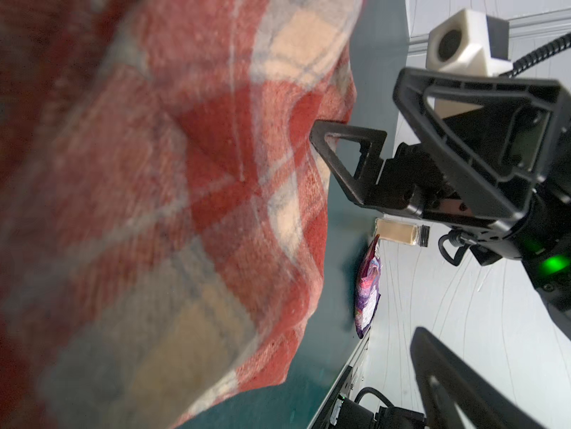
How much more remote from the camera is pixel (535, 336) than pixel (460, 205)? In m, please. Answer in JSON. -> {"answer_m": 0.342}
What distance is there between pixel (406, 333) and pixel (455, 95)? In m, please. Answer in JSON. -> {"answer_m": 0.668}
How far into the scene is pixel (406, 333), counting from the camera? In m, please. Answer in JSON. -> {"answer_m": 0.631}
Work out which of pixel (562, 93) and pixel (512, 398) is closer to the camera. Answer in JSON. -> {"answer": "pixel (562, 93)"}
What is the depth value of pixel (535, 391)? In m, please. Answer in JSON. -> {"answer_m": 0.503}
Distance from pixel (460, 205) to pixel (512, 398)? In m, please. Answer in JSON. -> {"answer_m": 0.650}
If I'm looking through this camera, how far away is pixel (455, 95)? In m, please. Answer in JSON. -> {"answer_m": 0.112}
